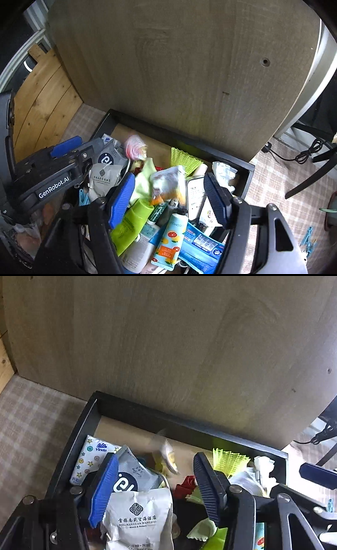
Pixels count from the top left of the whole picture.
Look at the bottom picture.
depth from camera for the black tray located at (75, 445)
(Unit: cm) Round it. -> 19 centimetres.
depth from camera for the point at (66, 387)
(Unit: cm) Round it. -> 26 centimetres.
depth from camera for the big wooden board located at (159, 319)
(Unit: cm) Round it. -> 16 centimetres.
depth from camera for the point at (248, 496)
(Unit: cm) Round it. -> 7 centimetres.
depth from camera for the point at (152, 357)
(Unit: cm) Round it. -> 19 centimetres.
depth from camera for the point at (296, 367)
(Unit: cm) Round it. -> 16 centimetres.
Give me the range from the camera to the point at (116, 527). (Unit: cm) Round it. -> 14 centimetres.
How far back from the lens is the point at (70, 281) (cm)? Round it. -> 13 centimetres.
